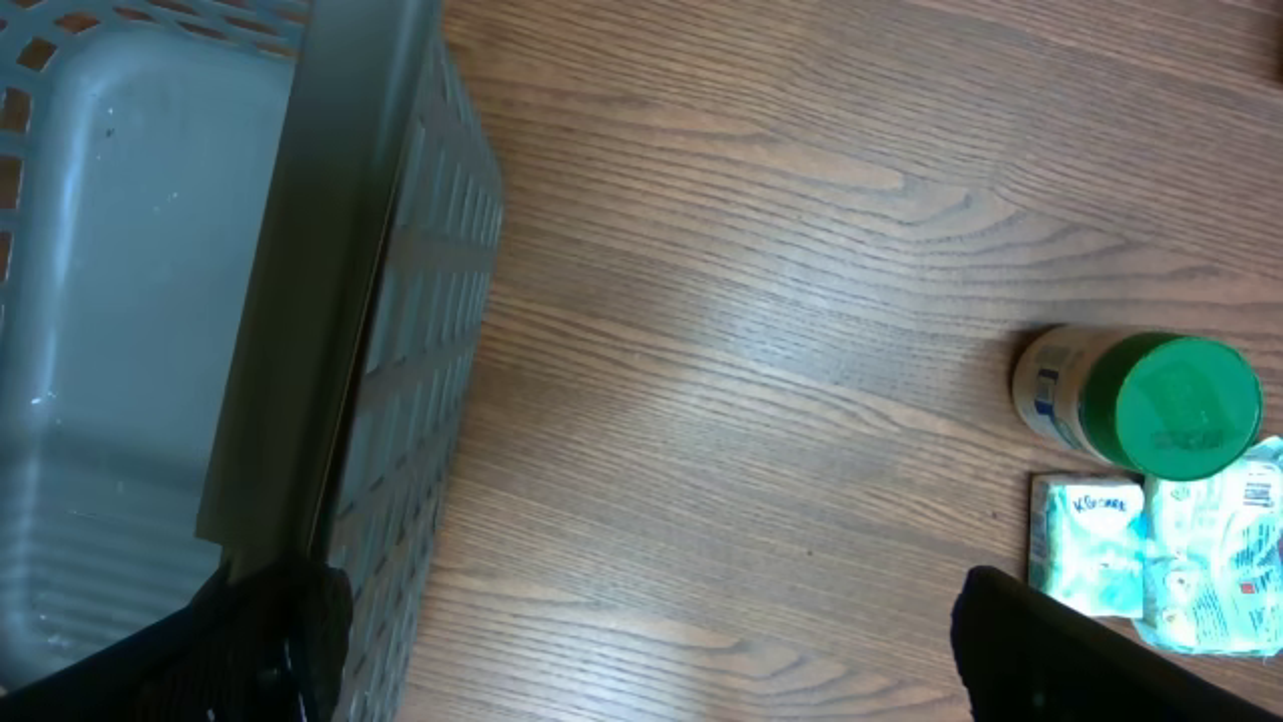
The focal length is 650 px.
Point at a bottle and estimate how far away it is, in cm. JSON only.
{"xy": [1147, 398], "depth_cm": 28.5}
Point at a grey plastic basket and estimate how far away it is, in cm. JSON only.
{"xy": [251, 193], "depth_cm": 35.1}
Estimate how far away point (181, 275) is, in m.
0.355
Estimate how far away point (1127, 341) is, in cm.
29.8
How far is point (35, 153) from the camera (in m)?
0.336
